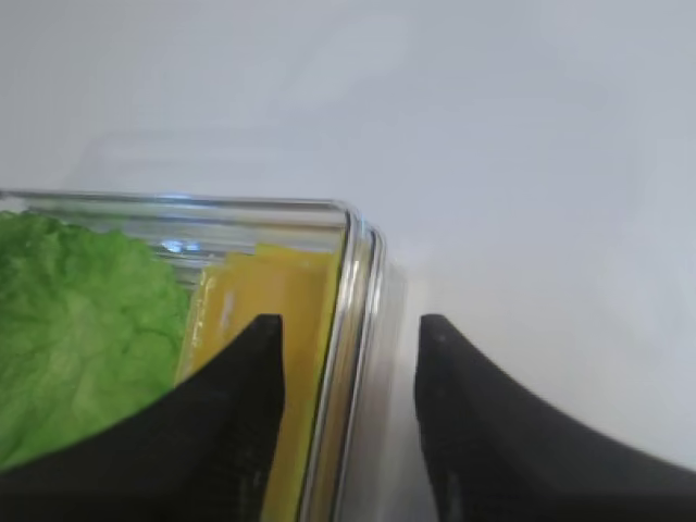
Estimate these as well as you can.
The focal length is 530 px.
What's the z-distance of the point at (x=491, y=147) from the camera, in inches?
9.1 inches
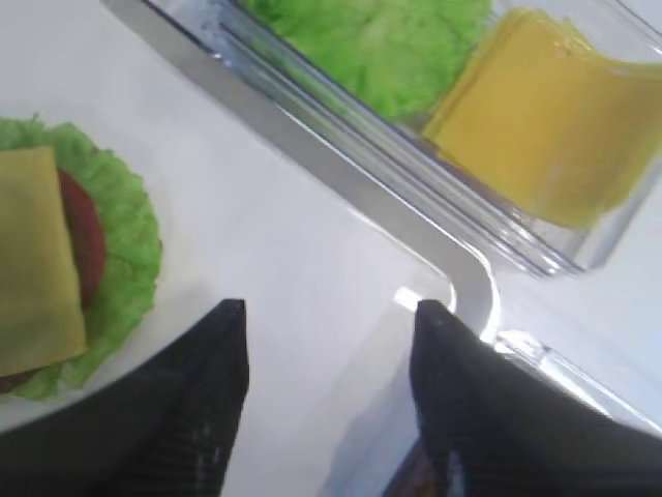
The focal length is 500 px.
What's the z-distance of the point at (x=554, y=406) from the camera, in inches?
2.8 inches
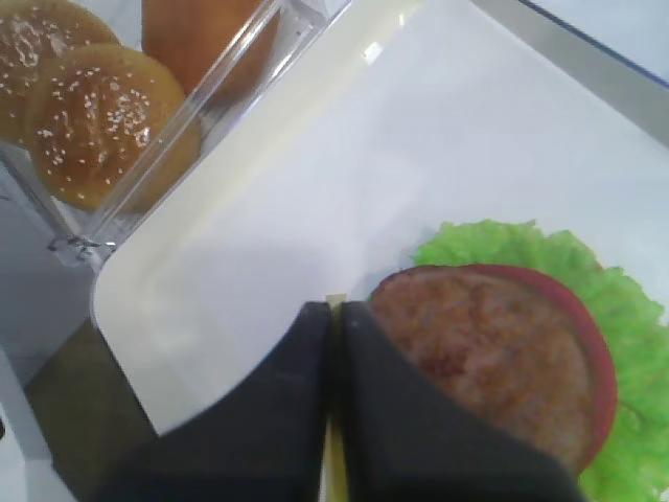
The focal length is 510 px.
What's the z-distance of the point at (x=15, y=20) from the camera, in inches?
11.2 inches
